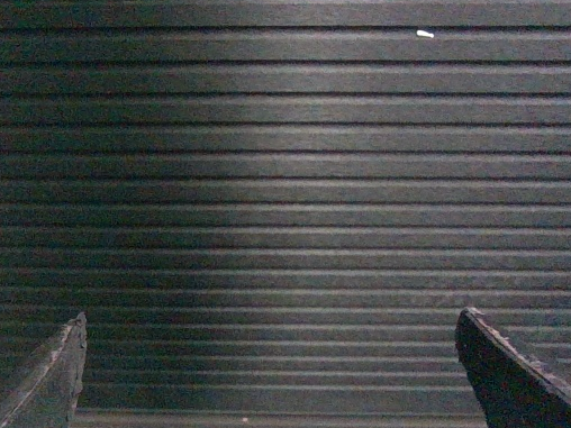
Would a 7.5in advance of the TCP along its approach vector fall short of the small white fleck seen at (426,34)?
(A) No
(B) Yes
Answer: B
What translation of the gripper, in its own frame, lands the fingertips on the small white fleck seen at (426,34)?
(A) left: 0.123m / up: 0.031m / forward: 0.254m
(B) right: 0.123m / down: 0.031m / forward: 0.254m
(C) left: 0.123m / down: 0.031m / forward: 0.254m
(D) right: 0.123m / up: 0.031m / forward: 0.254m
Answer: D
